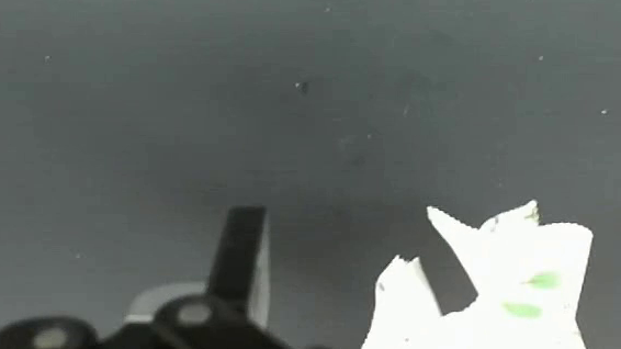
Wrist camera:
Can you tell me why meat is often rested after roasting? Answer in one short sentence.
Resting helps the meat hold on to its juices when it is cut.

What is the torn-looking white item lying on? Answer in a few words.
A dark grey surface.

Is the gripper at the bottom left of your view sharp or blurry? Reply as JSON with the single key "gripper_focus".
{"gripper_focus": "blurry"}

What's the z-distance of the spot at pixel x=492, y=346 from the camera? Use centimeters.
33.1 cm

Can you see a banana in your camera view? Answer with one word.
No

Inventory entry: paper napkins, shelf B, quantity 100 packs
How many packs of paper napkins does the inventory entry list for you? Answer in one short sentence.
The entry lists 100 packs of paper napkins.

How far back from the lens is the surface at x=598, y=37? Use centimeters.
49.6 cm

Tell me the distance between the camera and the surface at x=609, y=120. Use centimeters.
51.8 cm

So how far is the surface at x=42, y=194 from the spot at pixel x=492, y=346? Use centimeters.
35.2 cm

